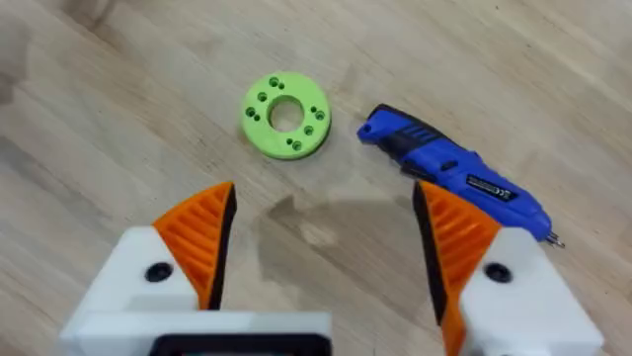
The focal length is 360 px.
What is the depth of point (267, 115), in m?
0.363
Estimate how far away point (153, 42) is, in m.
0.385
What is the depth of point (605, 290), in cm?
37.2
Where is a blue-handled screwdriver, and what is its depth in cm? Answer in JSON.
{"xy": [454, 177], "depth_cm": 33.7}
